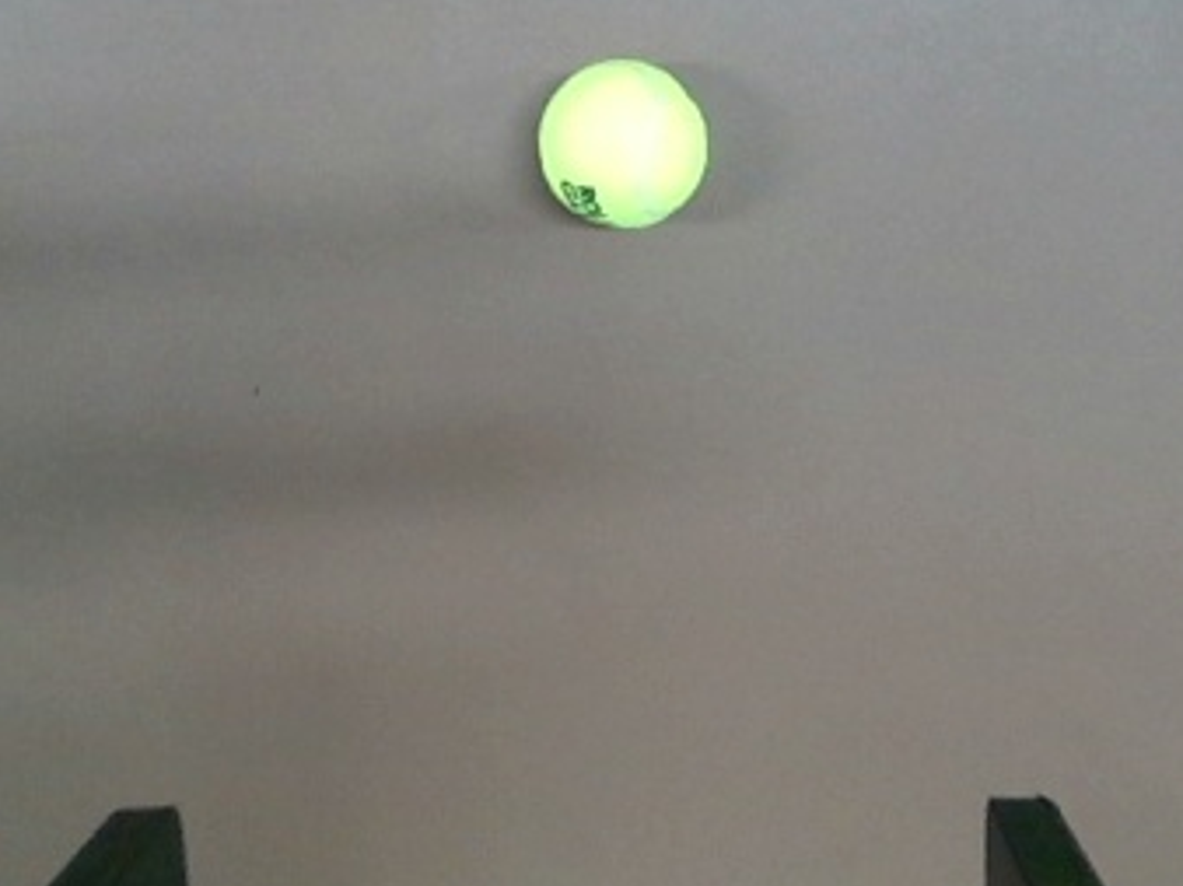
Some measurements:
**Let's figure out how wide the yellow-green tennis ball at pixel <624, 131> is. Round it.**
7 centimeters

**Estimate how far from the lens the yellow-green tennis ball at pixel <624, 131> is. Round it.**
53 centimeters

